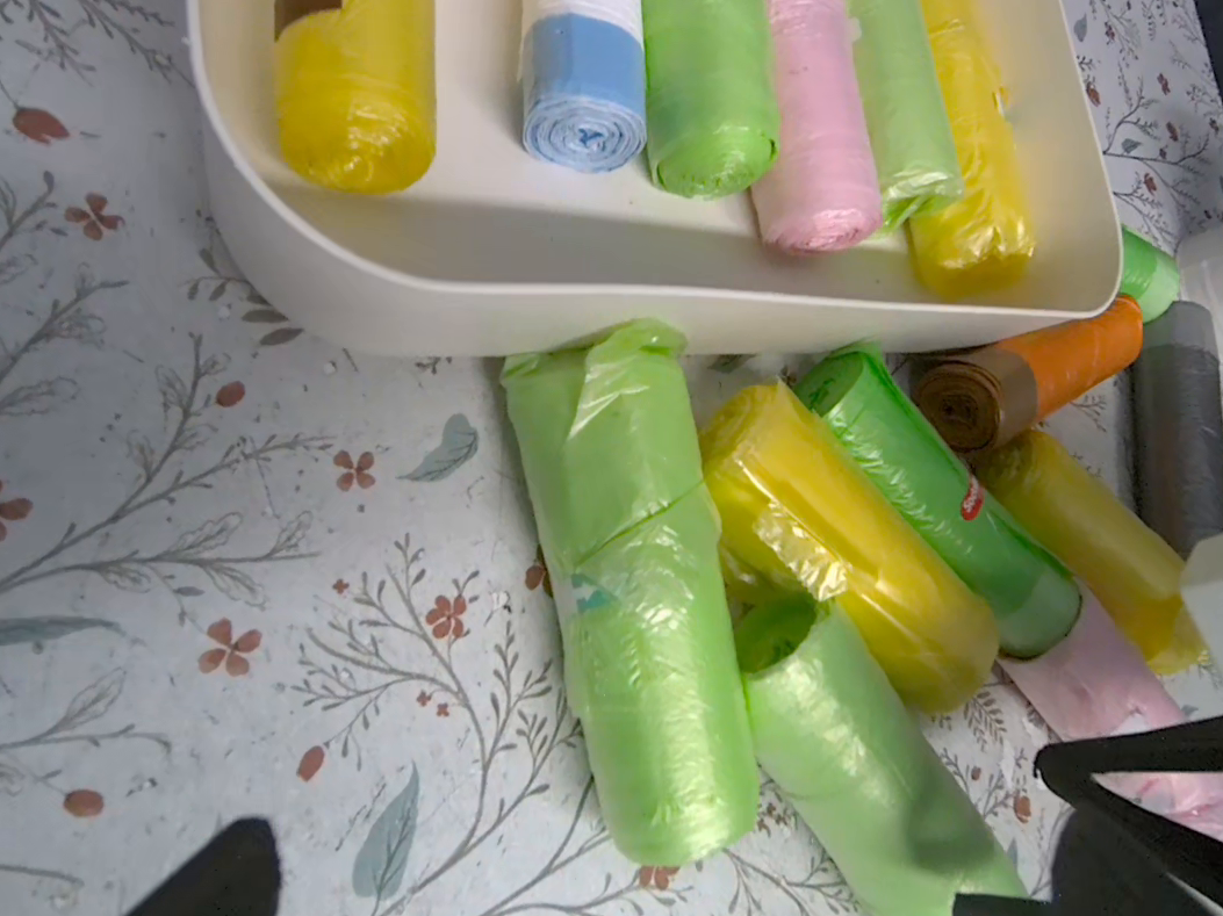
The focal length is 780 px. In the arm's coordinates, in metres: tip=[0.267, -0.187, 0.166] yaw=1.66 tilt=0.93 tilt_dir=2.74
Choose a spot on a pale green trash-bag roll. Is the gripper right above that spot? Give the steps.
Pale green trash-bag roll: at (602, 405)
Going straight down, the gripper lands at: (373, 762)
Error right in the picture: about 0.048 m
Error up in the picture: about 0.094 m
Picture right, in the arm's axes = (cos(yaw), sin(yaw)) = (cos(1.66), sin(1.66)) = (-0.089, 0.996)
Picture up, in the arm's axes = (-sin(yaw), cos(yaw)) = (-0.996, -0.089)
Move = error right * picture right + error up * picture up = 0.048 * (-0.089, 0.996) + 0.094 * (-0.996, -0.089) = (-0.098, 0.039) m
Goal = tip + move = (0.267, -0.187) + (-0.098, 0.039) = (0.169, -0.148) m
Length of the move = sqrt((-0.098)^2 + 0.039^2) = 0.105 m
Lined up (within 0.02 m)? 0.105 >= 0.02, so no
